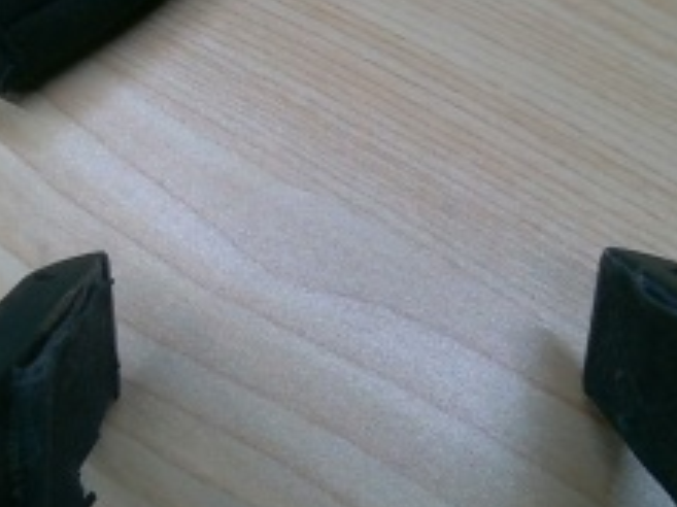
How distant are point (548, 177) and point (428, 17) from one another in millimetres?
46

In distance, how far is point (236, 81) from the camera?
0.442 feet

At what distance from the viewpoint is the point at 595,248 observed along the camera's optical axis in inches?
4.77

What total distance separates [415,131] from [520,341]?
0.148 feet

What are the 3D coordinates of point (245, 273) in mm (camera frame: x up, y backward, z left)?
(-3, -114, 16)

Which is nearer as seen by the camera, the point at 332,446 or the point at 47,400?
the point at 47,400

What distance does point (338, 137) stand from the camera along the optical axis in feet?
0.42

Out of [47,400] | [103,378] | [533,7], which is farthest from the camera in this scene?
[533,7]

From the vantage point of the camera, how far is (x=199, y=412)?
102 millimetres

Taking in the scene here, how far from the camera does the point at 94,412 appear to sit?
77 mm

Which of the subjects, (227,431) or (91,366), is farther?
(227,431)

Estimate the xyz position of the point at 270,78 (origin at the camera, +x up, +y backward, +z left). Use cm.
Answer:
(3.5, -13.5, 1.4)

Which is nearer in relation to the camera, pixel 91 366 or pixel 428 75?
pixel 91 366

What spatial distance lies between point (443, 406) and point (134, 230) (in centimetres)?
6.0

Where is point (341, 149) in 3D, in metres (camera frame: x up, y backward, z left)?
(0.020, -0.128, 0.000)

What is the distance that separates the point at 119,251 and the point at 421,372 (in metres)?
0.06

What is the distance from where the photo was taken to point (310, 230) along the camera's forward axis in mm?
119

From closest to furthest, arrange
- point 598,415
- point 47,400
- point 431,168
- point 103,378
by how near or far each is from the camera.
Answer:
point 47,400 → point 103,378 → point 598,415 → point 431,168

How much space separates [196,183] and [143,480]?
0.05 m

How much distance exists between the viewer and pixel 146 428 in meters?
0.10

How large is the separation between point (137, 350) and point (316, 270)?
3.3cm

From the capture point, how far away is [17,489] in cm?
5.9

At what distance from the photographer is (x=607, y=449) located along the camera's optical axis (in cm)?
10.4
